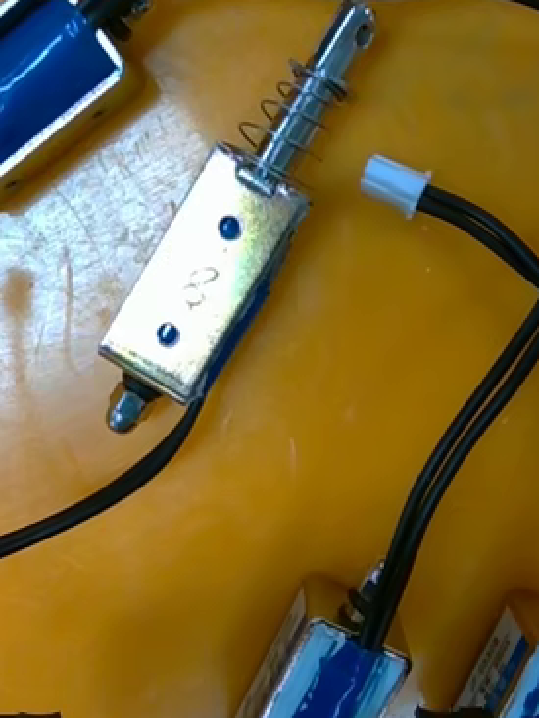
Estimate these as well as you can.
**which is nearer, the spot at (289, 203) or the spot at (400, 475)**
the spot at (289, 203)

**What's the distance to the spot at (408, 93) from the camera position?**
4 inches

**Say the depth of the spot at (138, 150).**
4 inches

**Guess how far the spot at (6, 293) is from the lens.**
4 inches

